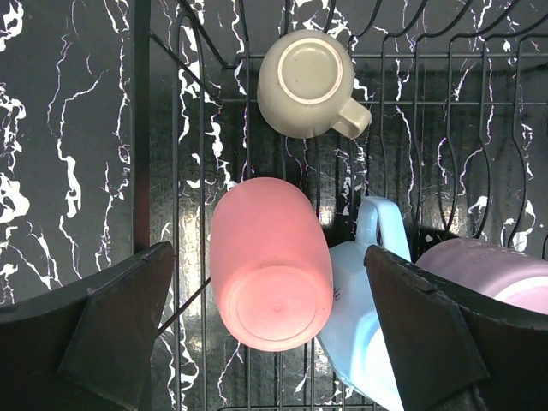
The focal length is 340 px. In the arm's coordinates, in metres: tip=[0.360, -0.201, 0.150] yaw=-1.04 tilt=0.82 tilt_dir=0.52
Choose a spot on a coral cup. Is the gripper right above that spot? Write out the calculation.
Coral cup: pixel (270, 278)
Going straight down, the gripper lands at: (270, 251)
Gap right in the image ≈ 0.000 m
Gap up in the image ≈ -0.012 m
Image right, in the arm's axes = (cos(yaw), sin(yaw)) = (cos(-1.04), sin(-1.04)) = (0.506, -0.862)
Image up, in the arm's axes = (-sin(yaw), cos(yaw)) = (0.862, 0.506)
Move = gap right × image right + gap up × image up = 0.000 × (0.506, -0.862) + (-0.012) × (0.862, 0.506) = (-0.010, -0.006) m
New position = tip + move = (0.360, -0.201) + (-0.010, -0.006) = (0.350, -0.207) m
Length of the move = √((-0.010)² + (-0.006)²) = 0.012 m
Lined up (within 0.02 m)? 0.012 < 0.02, so yes
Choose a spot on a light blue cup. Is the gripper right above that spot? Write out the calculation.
Light blue cup: pixel (359, 335)
Going straight down, the gripper lands at: (270, 251)
Gap right in the image ≈ 0.043 m
Gap up in the image ≈ -0.041 m
Image right, in the arm's axes = (cos(yaw), sin(yaw)) = (cos(-1.04), sin(-1.04)) = (0.506, -0.862)
Image up, in the arm's axes = (-sin(yaw), cos(yaw)) = (0.862, 0.506)
Move = gap right × image right + gap up × image up = 0.043 × (0.506, -0.862) + (-0.041) × (0.862, 0.506) = (-0.014, -0.058) m
New position = tip + move = (0.360, -0.201) + (-0.014, -0.058) = (0.346, -0.259) m
Length of the move = √((-0.014)² + (-0.058)²) = 0.060 m
Lined up (within 0.02 m)? 0.060 ≥ 0.02, so no
